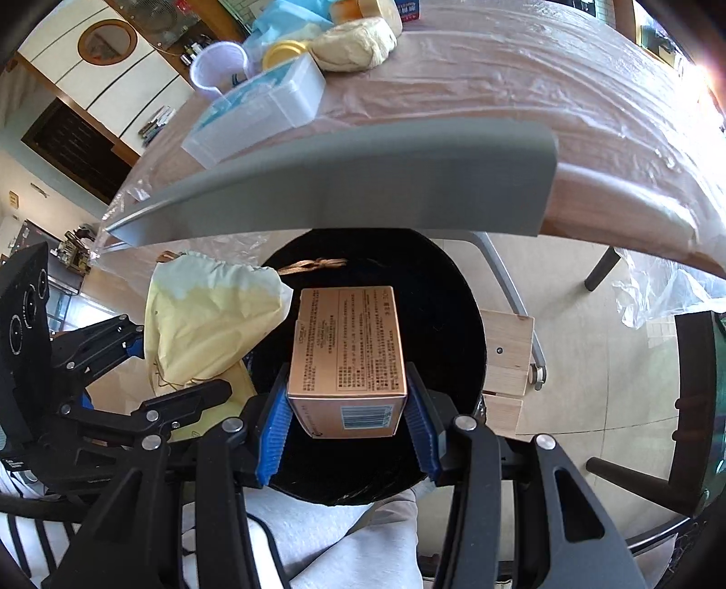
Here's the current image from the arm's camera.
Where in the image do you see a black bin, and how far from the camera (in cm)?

(444,290), 19 centimetres

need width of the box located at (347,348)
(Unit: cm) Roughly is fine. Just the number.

4

